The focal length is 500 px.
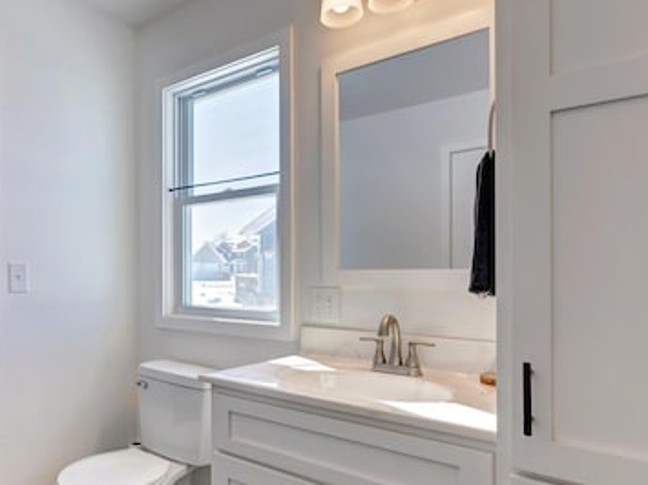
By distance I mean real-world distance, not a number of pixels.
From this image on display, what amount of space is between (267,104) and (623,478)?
1.73m

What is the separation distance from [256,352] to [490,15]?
137 centimetres

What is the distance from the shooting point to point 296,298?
191cm

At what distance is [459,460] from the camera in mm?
1041

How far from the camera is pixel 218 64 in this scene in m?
2.15

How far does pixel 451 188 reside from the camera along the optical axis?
167 centimetres

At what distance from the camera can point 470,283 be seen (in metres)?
1.48

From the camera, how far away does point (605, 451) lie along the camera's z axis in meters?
0.90

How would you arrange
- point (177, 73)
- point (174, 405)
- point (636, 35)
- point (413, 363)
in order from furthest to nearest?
1. point (177, 73)
2. point (174, 405)
3. point (413, 363)
4. point (636, 35)

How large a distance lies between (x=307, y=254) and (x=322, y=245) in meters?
0.07

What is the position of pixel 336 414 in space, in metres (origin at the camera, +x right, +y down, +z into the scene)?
(0.02, 0.40, 1.18)

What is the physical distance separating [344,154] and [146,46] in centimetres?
130

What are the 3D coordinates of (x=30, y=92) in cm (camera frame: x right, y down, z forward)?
(-125, -64, 199)

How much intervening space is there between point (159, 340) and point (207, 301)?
329 millimetres

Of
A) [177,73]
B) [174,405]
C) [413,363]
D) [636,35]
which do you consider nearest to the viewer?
[636,35]

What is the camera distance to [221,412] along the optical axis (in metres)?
1.38

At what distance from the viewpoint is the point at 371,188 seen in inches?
70.8

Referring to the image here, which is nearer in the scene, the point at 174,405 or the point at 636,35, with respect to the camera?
the point at 636,35

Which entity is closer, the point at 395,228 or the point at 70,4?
the point at 395,228

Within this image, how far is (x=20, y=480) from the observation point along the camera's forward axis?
6.07ft

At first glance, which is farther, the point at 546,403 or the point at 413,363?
the point at 413,363

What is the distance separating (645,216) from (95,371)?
84.3 inches

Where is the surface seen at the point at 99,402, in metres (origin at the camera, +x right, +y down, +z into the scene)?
(-1.07, 0.77, 2.21)
